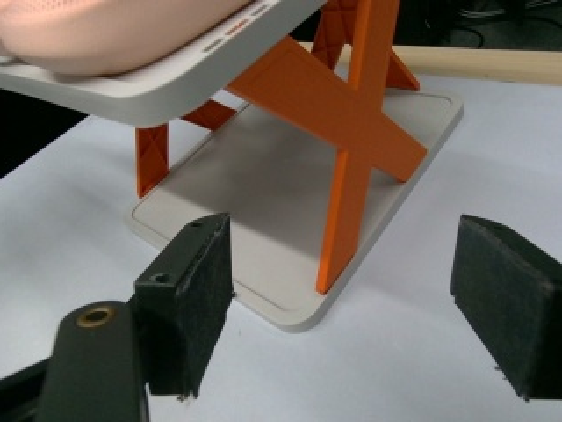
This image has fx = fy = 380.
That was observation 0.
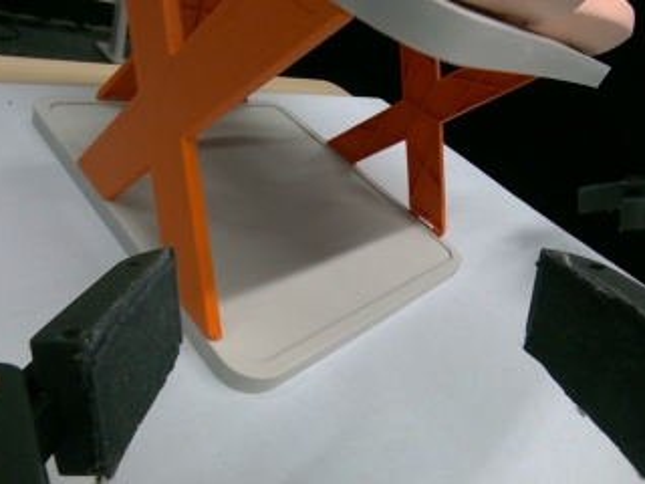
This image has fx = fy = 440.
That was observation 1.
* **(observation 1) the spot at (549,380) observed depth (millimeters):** 299
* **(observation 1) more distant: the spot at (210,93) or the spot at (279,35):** spot at (210,93)
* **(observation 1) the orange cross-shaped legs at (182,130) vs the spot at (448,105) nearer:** orange cross-shaped legs at (182,130)
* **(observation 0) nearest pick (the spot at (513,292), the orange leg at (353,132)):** spot at (513,292)
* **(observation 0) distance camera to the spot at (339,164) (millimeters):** 215
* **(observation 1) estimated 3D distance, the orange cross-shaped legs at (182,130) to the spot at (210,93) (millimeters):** 24
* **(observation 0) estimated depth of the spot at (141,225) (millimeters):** 362
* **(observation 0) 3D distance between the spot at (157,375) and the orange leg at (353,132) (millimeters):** 171
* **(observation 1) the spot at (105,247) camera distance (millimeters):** 234
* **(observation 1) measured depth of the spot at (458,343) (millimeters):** 291
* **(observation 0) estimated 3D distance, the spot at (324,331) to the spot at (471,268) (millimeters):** 168
